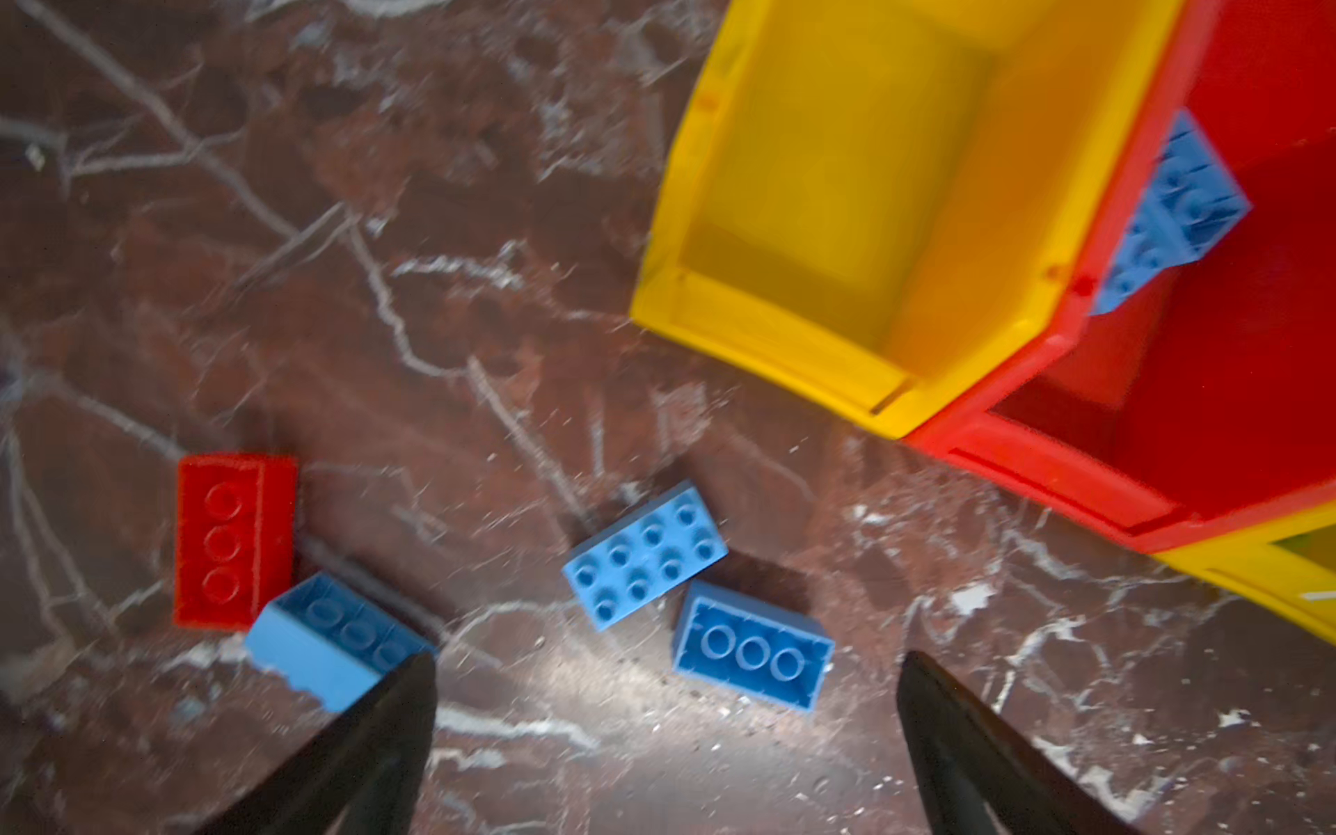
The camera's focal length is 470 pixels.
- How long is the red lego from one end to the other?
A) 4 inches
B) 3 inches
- B
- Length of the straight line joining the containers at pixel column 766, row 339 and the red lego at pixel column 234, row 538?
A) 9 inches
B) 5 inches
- A
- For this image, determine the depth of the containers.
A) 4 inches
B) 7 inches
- B
